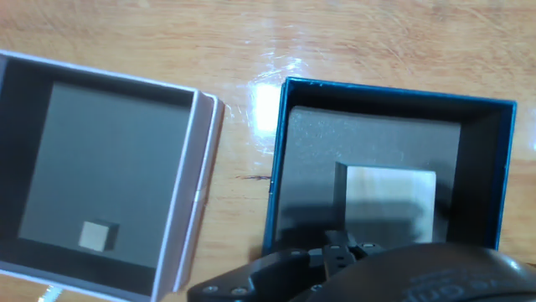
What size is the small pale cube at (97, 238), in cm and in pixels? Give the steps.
True size ≈ 2.2 cm
Endpoints: (95, 250), (101, 222)
Apparent size = √((101 - 95)² + (250 - 222)²) = 29 px
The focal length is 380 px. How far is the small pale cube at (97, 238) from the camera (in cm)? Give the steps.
Depth = focal length × true size / apparent size = 380 × 2.2 / 29 = 28.8 cm
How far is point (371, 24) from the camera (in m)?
0.320
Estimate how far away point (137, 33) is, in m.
0.327
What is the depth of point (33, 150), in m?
0.314
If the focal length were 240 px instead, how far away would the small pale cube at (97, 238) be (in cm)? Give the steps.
Depth = focal length × true size / apparent size = 240 × 2.2 / 29 = 18.2 cm
